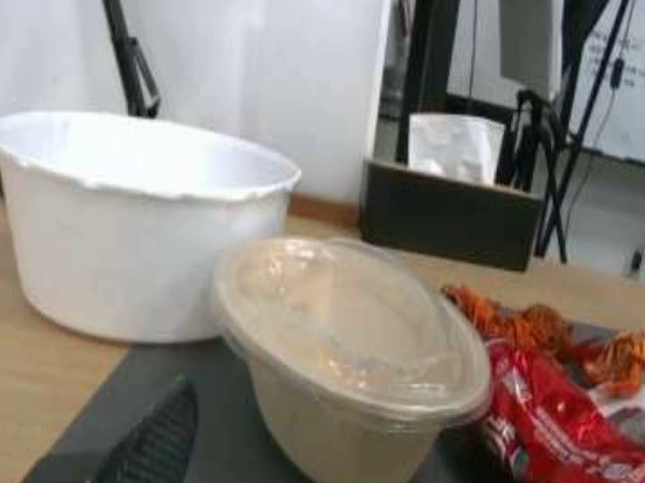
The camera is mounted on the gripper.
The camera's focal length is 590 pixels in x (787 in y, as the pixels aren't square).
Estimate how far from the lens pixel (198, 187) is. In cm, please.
57.9 centimetres
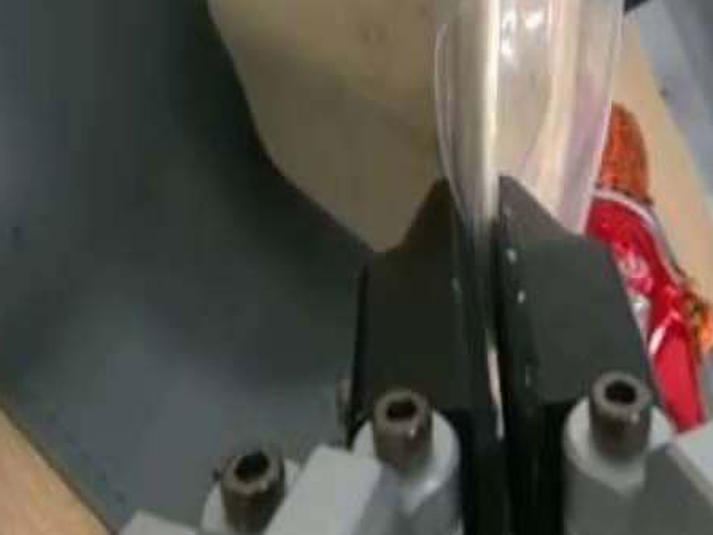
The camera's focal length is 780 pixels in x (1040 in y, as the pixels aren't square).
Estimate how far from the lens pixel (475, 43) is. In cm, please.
12.7 centimetres
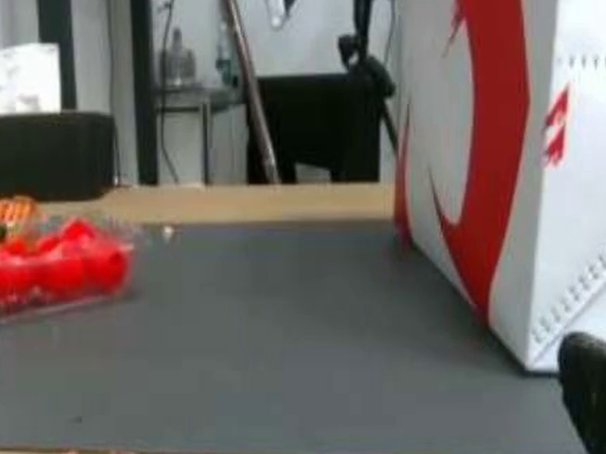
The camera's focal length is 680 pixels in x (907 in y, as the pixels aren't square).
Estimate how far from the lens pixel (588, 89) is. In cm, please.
28.4 centimetres
